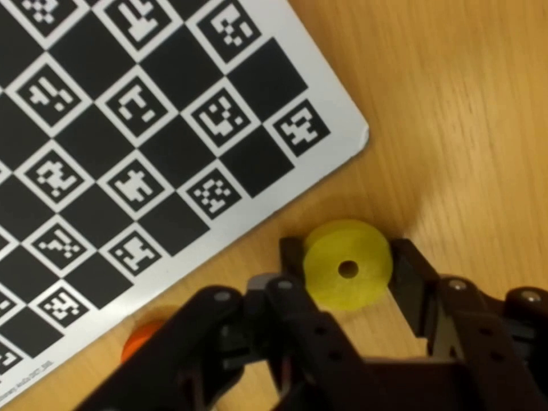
Looking at this photo, is pixel (545,254) farther from the camera than pixel (264,284)? -> yes
Could you estimate how far pixel (277,208) is from the camera (centimeters)? Number only. -> 15.7
Quick one: depth of pixel (520,130) (centimeters)? Number only. -> 15.7
Give me the range from the camera to pixel (38,103). (Unit: centimeters) Number only. -> 13.7
i need the depth for pixel (309,110)
(Unit: centimeters) Number only. -> 14.4
Find the distance between pixel (91,101) and the camera. (Unit: centimeters) Number only. -> 13.8
I'm wondering how far pixel (520,130) is from pixel (264,284). (Unit: centimeters) Number only. -> 11.1
I need the actual distance from pixel (309,110) to pixel (38,103), not the on-screen one. (Unit: centimeters) Number only. -> 9.0
